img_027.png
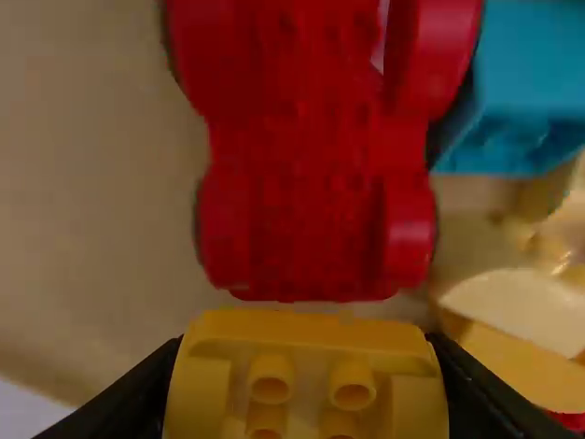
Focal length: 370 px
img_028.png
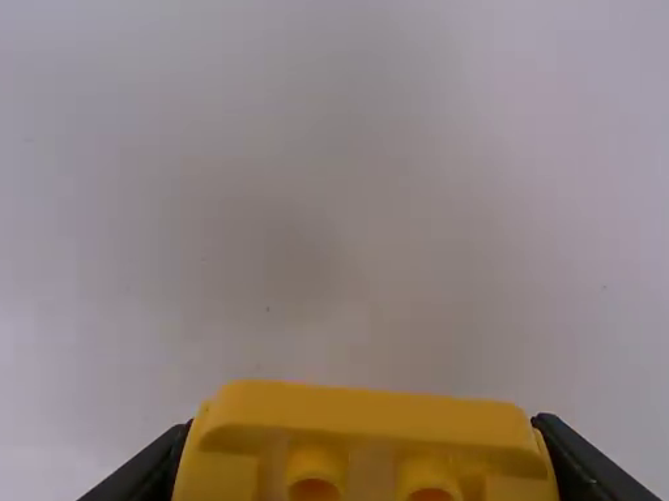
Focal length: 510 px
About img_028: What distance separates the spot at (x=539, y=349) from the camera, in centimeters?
13.5
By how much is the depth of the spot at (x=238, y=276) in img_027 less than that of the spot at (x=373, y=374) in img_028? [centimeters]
5.6
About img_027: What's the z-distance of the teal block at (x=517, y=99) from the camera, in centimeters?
6.4
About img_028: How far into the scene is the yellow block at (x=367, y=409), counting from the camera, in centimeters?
7.9
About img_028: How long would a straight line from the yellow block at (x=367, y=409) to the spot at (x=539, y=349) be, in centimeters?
7.5
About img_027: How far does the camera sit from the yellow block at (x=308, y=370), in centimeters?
7.2
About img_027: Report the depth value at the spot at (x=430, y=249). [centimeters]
7.8
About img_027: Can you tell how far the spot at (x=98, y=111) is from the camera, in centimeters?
9.8
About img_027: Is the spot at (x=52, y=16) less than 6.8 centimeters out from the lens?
No
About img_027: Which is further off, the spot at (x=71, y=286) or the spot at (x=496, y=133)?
spot at (x=71, y=286)
